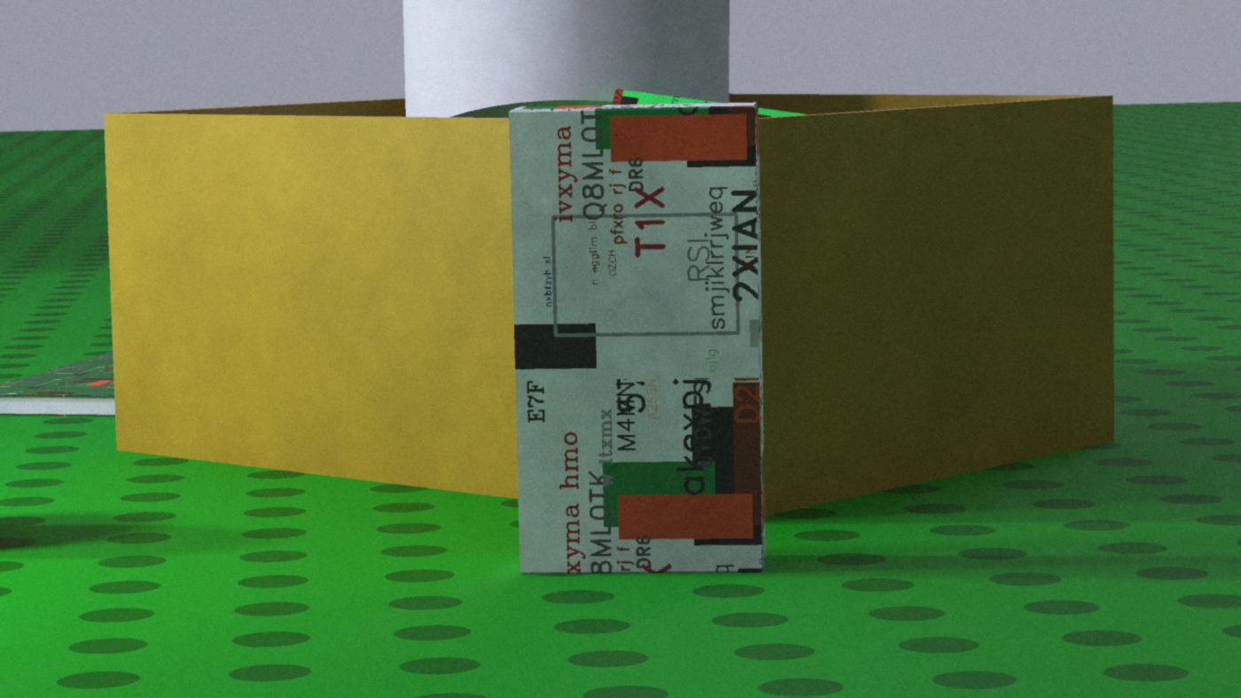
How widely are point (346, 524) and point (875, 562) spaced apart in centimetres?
24.6

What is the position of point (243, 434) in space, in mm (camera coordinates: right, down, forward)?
(-183, 42, 1534)

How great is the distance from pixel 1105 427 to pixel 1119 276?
0.920 meters

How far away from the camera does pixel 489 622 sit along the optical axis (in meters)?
1.134

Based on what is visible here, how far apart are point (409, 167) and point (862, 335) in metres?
0.221

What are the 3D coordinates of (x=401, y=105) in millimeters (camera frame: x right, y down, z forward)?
(-120, -133, 1728)

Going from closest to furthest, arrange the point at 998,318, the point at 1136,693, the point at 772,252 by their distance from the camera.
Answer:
the point at 1136,693 → the point at 772,252 → the point at 998,318

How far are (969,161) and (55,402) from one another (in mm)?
564

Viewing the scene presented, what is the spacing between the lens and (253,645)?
3.615 feet

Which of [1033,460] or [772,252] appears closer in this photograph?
[772,252]

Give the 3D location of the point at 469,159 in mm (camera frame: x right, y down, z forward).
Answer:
(-68, -85, 1415)

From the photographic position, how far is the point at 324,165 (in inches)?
58.19

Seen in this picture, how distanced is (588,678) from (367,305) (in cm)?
46.3

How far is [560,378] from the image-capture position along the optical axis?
1218 millimetres

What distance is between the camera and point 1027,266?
1.493 m

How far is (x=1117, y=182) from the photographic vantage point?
143.98 inches

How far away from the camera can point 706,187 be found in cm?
120.6

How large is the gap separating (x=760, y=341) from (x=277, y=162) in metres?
0.361

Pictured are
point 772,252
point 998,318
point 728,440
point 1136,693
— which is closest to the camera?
point 1136,693

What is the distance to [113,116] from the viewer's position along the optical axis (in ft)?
5.173

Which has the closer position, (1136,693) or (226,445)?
(1136,693)

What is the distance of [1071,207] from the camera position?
1518 mm

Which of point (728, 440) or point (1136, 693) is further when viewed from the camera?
point (728, 440)
